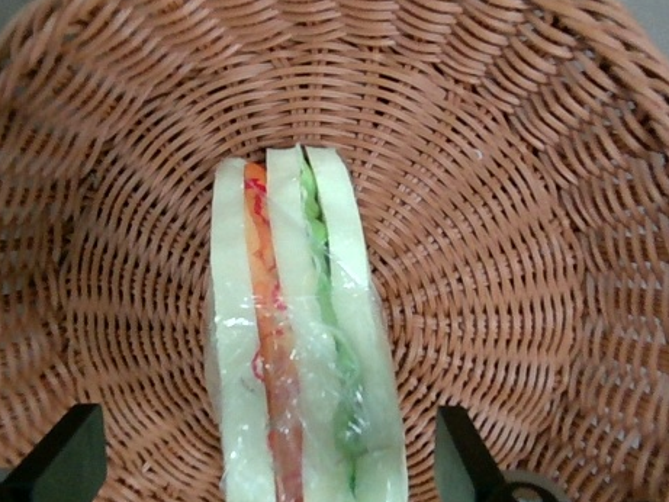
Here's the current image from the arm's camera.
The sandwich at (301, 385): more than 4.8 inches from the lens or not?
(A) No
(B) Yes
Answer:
B
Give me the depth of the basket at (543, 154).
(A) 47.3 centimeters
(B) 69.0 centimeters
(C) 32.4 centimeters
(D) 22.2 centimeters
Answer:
D
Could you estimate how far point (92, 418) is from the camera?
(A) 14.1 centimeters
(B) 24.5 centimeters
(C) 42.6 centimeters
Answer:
A
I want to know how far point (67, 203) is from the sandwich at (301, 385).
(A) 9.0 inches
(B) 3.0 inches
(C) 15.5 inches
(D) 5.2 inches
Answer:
D
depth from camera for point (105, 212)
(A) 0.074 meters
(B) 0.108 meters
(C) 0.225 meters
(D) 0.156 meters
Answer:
C
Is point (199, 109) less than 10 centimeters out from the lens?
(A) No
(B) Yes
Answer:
A
